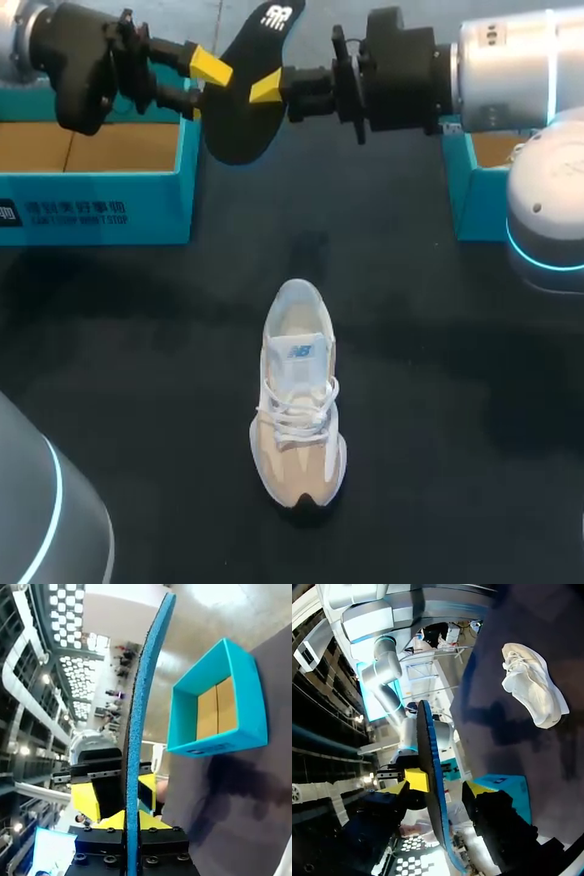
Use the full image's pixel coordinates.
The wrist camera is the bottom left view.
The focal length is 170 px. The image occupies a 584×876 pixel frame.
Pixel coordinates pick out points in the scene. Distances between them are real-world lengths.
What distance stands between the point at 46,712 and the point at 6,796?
4345 millimetres

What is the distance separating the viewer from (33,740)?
6.66 metres

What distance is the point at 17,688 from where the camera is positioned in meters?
4.96

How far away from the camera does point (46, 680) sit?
6846mm

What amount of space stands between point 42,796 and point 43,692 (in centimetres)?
482.8

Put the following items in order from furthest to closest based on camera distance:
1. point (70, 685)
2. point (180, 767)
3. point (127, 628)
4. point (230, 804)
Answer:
1. point (70, 685)
2. point (127, 628)
3. point (180, 767)
4. point (230, 804)

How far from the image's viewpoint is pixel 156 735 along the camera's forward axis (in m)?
3.64

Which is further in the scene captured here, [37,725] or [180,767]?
[37,725]

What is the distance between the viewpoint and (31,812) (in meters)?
5.82

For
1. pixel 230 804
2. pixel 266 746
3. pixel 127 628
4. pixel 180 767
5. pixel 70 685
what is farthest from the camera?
pixel 70 685

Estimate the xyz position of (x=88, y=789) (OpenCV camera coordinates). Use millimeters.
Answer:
(-63, 64, 166)

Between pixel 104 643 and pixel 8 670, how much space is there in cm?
431.4

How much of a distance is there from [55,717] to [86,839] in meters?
8.98

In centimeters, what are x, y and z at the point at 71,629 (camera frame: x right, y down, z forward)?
(-318.9, -467.7, 601.3)

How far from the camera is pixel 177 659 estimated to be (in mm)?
3310

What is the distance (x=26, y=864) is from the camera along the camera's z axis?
442.7cm

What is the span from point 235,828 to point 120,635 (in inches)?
268.17

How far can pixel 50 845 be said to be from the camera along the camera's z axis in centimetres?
148.1

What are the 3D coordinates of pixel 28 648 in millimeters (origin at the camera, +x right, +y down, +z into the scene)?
(-4953, -3800, 5345)

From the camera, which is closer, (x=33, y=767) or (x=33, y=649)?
(x=33, y=649)

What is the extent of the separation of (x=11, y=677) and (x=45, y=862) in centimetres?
619.7

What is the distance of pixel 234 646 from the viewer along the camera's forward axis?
0.41m
